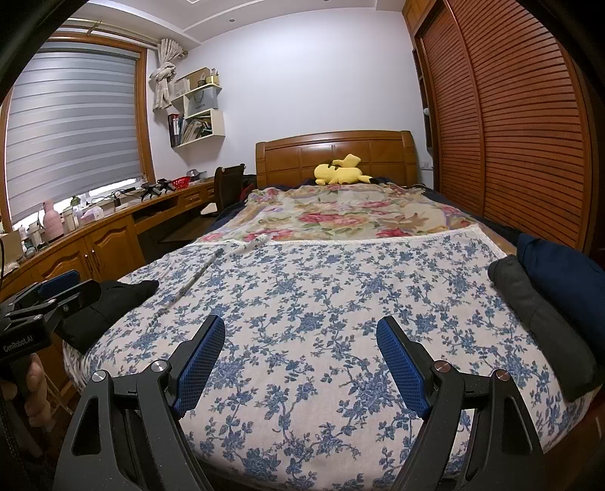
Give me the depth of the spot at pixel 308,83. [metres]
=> That's 1.710m.
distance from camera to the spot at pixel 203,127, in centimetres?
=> It's about 189.4cm away.
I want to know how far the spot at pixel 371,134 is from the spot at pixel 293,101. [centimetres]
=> The distance is about 74.1cm.
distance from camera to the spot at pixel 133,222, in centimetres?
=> Maybe 124.9cm.
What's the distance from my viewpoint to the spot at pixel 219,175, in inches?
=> Its depth is about 65.5in.
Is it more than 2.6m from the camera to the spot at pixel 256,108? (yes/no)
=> no
